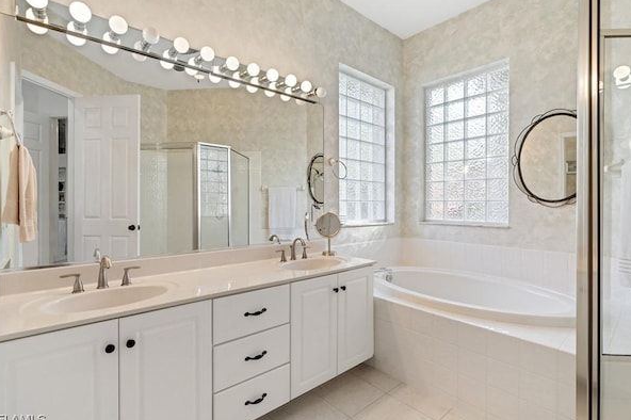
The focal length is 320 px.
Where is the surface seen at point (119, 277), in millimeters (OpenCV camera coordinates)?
(-1006, 347, 1627)

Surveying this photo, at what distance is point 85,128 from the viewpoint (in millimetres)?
1570

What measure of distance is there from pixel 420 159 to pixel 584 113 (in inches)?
88.7

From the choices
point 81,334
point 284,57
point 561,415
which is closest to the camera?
point 81,334

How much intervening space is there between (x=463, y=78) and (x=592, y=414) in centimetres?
286

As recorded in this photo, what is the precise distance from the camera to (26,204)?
1.30 m

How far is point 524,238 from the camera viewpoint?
8.68ft

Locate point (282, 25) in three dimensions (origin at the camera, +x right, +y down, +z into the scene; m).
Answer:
(-0.25, -1.41, 2.39)

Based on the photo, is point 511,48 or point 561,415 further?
point 511,48

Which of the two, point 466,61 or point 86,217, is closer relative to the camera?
point 86,217

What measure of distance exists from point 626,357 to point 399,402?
1.16 meters

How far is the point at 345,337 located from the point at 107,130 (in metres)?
1.80

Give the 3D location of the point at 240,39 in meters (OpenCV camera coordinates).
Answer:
(-0.52, -1.17, 2.16)

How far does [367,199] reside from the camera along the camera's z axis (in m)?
3.25

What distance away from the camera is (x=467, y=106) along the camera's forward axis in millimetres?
3092

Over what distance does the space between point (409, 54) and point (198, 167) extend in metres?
2.66

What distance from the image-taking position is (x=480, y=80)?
2996mm

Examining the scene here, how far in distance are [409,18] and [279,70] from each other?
1.57 metres

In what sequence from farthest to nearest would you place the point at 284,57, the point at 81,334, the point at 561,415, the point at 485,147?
the point at 485,147 → the point at 284,57 → the point at 561,415 → the point at 81,334

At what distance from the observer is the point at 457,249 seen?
120 inches

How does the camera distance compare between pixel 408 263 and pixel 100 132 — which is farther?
pixel 408 263

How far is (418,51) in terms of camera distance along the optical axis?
131 inches

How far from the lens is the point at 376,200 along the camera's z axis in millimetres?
3339
